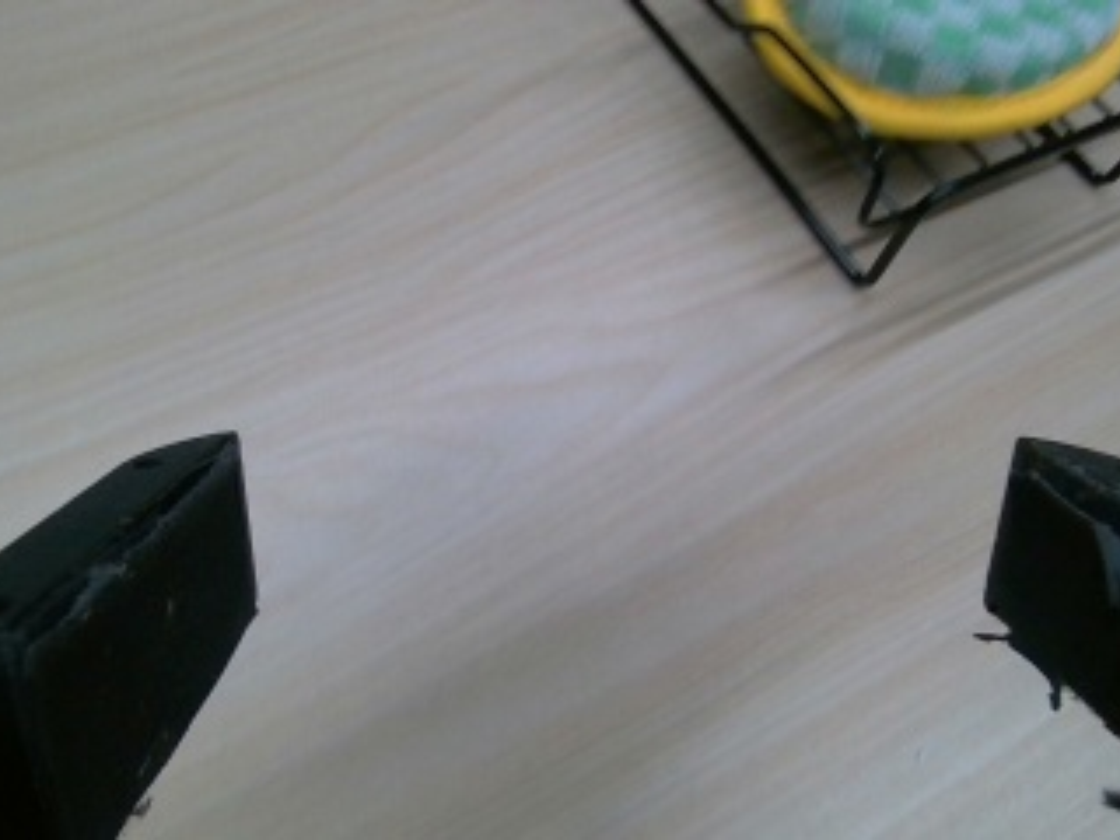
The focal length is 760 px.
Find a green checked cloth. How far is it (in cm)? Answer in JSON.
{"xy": [929, 47], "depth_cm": 20.6}
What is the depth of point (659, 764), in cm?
18.7
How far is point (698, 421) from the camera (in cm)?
22.6
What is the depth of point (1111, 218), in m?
0.264
